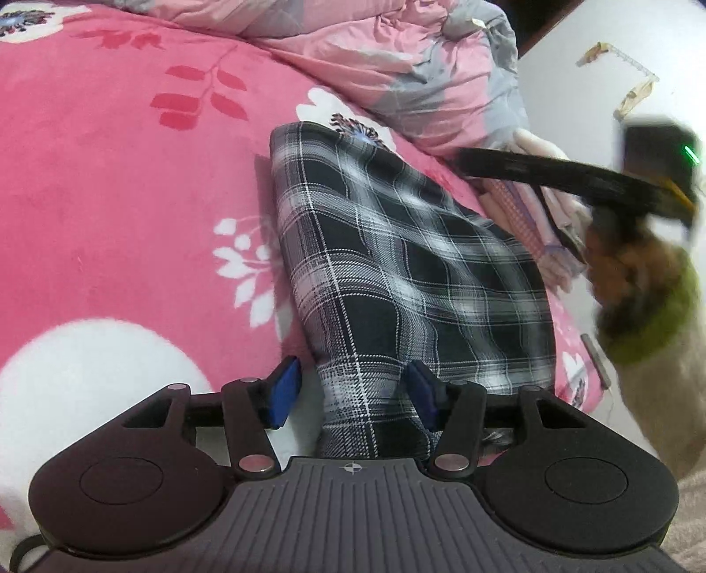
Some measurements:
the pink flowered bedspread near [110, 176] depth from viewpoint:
142 mm
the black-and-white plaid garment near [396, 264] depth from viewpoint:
194 mm
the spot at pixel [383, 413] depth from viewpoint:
123 mm
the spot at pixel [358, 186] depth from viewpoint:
235 mm
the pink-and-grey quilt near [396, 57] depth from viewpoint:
486 mm
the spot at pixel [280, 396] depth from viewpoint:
106 mm
